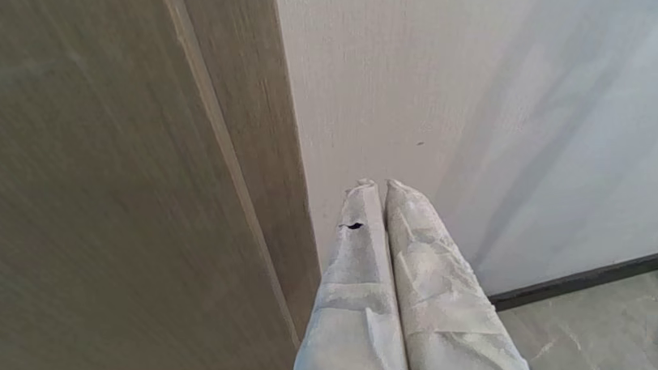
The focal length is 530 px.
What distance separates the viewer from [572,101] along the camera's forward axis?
0.405 m

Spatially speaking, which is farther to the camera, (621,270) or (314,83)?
(621,270)

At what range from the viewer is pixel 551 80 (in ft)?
1.244

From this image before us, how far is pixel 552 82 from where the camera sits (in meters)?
0.382

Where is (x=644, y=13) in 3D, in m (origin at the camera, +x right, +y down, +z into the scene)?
(0.203, -0.110, 0.346)

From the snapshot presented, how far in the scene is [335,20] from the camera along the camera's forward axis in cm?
29.3

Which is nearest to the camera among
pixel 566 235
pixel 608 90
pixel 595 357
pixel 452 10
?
pixel 452 10

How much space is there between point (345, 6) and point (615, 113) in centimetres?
27.0

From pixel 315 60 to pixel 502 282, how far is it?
51.5 centimetres

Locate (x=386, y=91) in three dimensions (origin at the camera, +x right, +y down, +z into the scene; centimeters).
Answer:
(3.7, -6.0, 34.7)

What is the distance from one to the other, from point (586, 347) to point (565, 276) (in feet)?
0.342

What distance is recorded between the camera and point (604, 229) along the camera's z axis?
0.639 m

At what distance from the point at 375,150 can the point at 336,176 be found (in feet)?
0.125

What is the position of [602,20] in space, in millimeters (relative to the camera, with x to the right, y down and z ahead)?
(174, -104, 342)

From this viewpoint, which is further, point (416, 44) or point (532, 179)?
point (532, 179)

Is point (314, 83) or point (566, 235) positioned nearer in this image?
point (314, 83)

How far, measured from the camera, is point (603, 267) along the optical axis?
0.770 meters

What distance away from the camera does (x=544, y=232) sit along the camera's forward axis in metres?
0.603

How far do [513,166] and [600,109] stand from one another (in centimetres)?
8.1

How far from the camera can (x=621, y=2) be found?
33.4 centimetres

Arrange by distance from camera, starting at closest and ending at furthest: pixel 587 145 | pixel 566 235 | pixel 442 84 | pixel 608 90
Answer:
pixel 442 84, pixel 608 90, pixel 587 145, pixel 566 235

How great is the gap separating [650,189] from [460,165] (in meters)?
0.273

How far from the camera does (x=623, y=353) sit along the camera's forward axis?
28.50 inches
